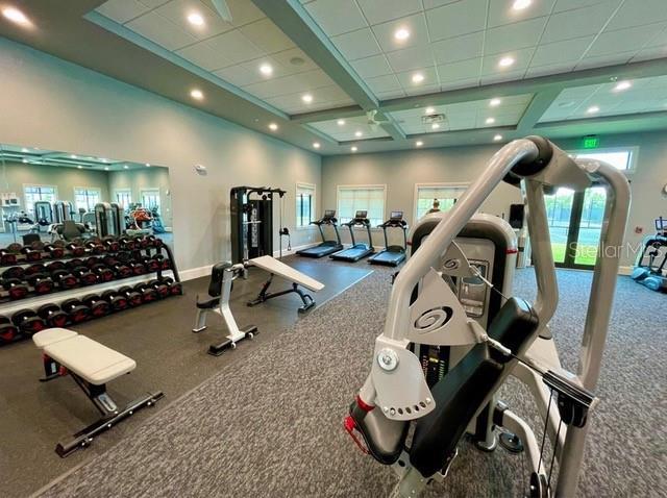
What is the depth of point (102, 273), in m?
3.893
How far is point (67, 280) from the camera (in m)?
3.533
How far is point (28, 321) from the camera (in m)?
3.061
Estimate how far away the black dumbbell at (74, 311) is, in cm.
339.9
